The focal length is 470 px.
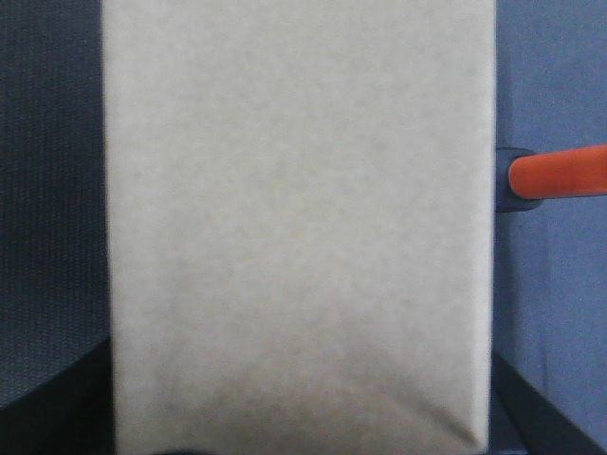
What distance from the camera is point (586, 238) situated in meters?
0.273

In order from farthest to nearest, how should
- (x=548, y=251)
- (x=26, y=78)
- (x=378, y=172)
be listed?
(x=548, y=251), (x=26, y=78), (x=378, y=172)

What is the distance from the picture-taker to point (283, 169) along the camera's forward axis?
7.0 centimetres

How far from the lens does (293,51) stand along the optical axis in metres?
0.070

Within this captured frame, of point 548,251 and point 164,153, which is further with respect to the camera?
point 548,251

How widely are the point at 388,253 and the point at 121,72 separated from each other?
48 millimetres

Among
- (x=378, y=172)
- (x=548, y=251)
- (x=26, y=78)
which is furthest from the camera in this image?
(x=548, y=251)

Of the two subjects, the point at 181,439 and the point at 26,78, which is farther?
the point at 26,78

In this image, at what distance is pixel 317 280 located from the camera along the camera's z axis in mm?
71

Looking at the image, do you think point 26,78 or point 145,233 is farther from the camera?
point 26,78

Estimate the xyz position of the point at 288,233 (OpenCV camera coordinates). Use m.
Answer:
(0.000, 0.004, 0.071)

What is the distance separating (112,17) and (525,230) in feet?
0.800

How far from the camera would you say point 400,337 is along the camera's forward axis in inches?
2.77

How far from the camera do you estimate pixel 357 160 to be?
7.0cm

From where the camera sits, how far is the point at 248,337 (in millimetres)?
71

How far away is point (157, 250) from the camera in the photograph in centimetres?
7.1

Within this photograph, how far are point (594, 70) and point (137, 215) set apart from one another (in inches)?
12.19

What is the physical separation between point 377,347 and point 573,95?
27.0cm

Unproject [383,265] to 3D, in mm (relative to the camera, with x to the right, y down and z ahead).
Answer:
(14, 9, 70)

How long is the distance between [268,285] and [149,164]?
0.026 metres

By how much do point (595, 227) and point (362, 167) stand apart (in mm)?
268

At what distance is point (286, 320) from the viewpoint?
0.232 ft

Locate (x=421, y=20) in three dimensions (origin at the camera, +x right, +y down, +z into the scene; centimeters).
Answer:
(1.9, -2.8, 7.0)
